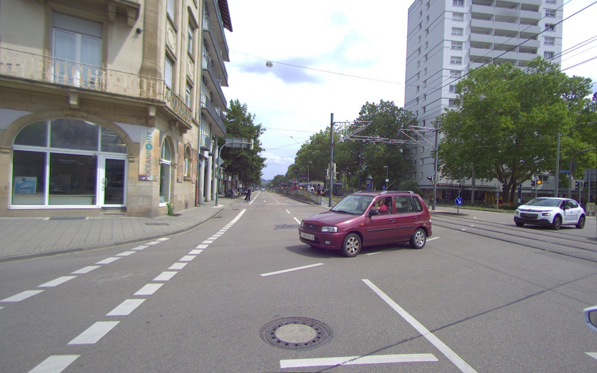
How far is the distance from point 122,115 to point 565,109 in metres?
52.0

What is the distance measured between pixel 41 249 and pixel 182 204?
1189 centimetres

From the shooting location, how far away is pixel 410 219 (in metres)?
8.11

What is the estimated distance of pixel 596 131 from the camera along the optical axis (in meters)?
38.7

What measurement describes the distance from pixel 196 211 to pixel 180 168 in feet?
8.74

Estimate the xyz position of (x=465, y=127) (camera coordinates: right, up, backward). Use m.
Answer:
(24.03, 8.63, -44.80)

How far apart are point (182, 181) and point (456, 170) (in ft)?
158

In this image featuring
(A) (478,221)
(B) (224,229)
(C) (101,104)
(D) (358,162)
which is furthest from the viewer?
(D) (358,162)

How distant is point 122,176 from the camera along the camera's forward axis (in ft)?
42.3

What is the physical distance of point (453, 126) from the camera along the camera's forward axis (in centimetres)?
5024

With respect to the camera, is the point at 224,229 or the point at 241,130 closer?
the point at 224,229

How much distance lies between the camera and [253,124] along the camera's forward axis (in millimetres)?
44949

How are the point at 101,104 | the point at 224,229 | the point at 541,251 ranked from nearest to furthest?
1. the point at 541,251
2. the point at 224,229
3. the point at 101,104

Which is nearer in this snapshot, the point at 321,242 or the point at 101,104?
the point at 321,242

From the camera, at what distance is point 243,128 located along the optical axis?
41608mm

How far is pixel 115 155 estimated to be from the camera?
12721 millimetres

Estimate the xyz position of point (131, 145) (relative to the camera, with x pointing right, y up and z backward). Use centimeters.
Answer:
(-710, 173, -1281)

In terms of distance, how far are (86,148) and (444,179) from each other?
61.5 metres

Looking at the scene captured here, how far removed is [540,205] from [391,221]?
1173 centimetres

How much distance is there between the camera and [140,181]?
1302cm

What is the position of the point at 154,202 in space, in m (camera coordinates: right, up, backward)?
(-6.57, -0.58, -13.73)

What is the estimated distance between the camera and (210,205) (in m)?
21.3

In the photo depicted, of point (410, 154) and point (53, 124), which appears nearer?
point (53, 124)
